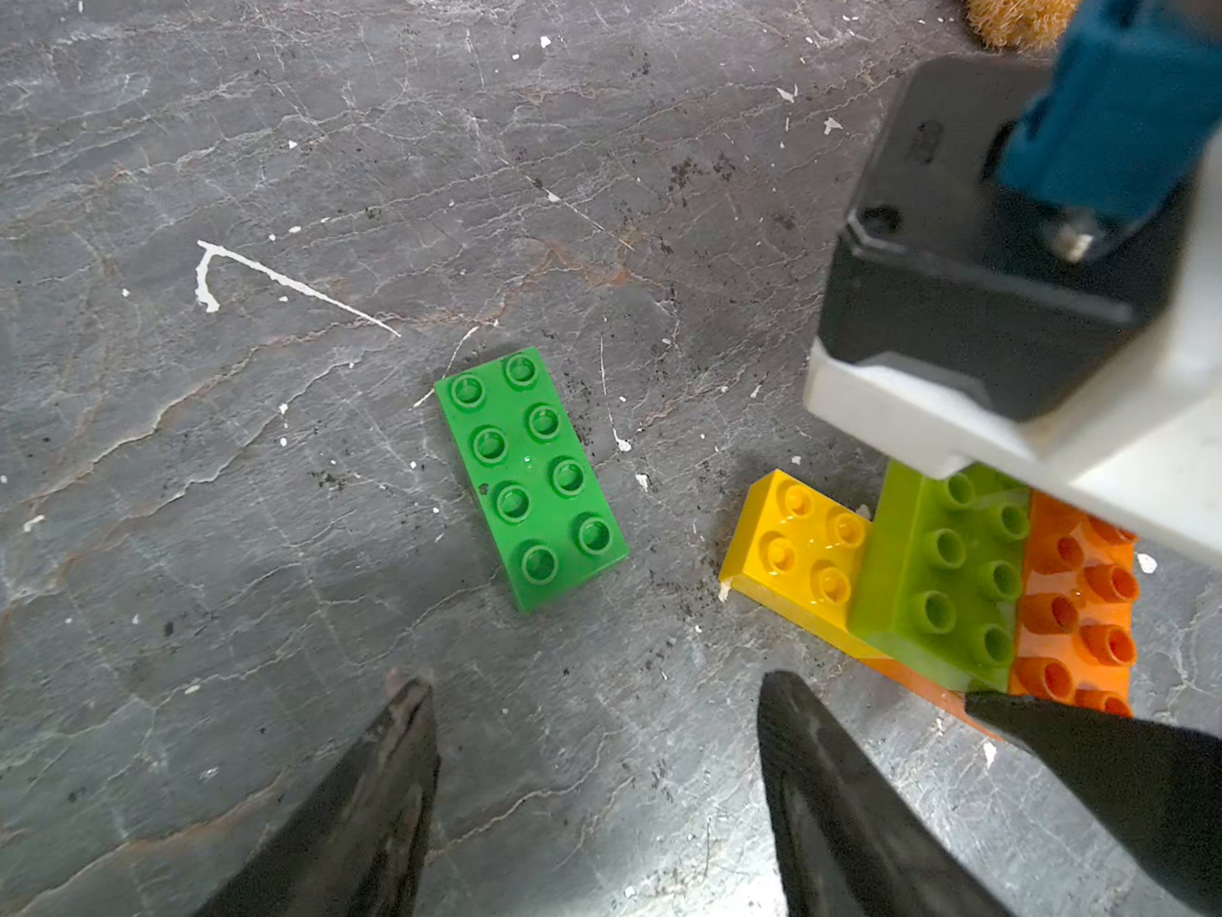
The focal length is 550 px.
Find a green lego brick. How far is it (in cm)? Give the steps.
Location: (535, 484)
Edges: (490, 362), (576, 586)
Size in pixels = sqrt((576 - 490)**2 + (586 - 362)**2) = 240 px
Actual size ~ 6.4 cm
Distance from the camera = focal length * actual size / size in pixels = 550 * 6.4 / 240 = 14.7 cm
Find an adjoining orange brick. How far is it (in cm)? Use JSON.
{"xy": [1074, 610], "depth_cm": 14.8}
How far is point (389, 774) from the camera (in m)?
0.078
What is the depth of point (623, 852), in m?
0.141
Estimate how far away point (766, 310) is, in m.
0.211
